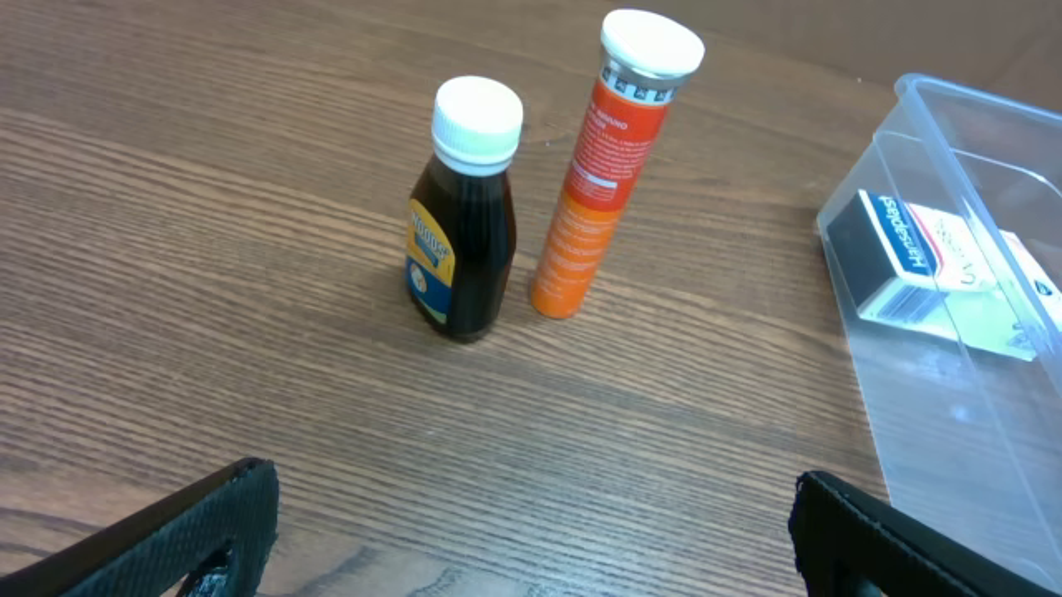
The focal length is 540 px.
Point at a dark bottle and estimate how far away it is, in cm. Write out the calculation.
Pixel: (462, 223)
Edge pixels: (410, 205), (511, 210)
Apparent size = √((511 - 410)² + (210 - 205)²) = 101 px
Actual size ≈ 4.0 cm
Depth = focal length × actual size / apparent size = 540 × 4.0 / 101 = 21.4 cm
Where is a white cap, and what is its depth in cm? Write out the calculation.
Pixel: (477, 121)
Edge pixels: (477, 77), (477, 174)
Apparent size = 174 - 77 = 97 px
Actual size ≈ 3.4 cm
Depth = focal length × actual size / apparent size = 540 × 3.4 / 97 = 18.9 cm
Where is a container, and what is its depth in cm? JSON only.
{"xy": [956, 362], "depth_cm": 22.2}
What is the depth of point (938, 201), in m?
0.251
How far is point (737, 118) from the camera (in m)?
0.438
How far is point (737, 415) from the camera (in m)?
0.258
